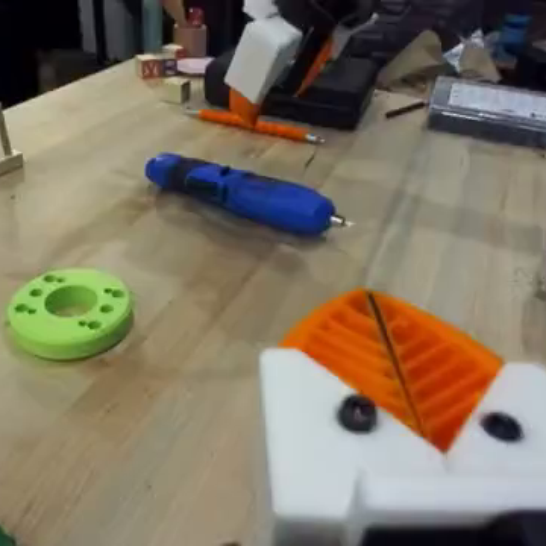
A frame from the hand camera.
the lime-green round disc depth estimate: 42.5 centimetres
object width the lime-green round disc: 8.6 centimetres
